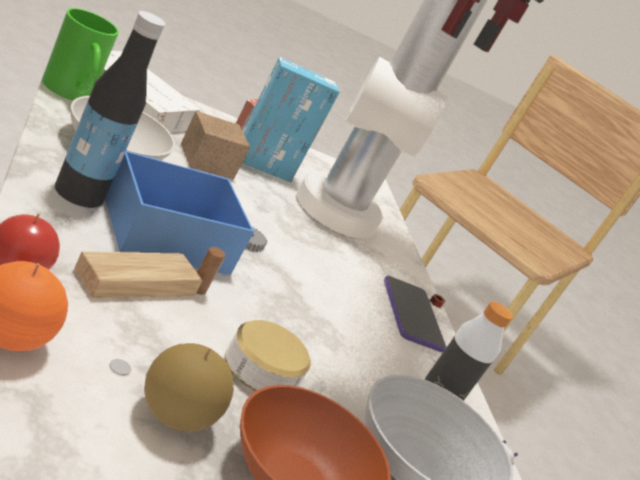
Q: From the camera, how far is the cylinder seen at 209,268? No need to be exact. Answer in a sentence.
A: It's 93 cm away.
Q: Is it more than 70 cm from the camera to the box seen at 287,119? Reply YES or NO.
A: YES
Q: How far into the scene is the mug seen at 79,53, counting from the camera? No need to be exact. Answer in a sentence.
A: I'd estimate 117 cm.
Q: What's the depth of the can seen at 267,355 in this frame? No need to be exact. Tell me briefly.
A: Somewhere near 85 cm.
